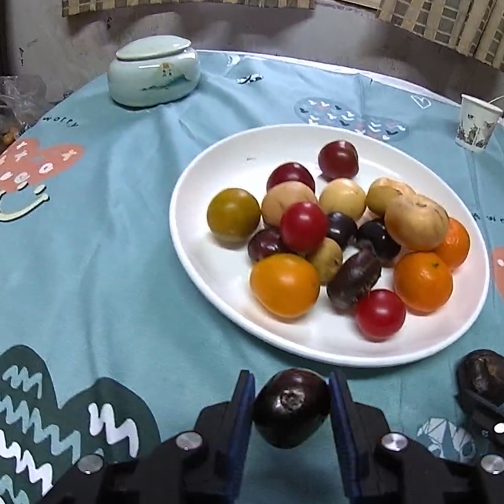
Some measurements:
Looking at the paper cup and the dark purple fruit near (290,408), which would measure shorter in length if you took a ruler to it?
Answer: the dark purple fruit
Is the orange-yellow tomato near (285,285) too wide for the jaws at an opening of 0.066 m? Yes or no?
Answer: no
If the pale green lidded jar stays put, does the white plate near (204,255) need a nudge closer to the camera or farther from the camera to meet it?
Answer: farther
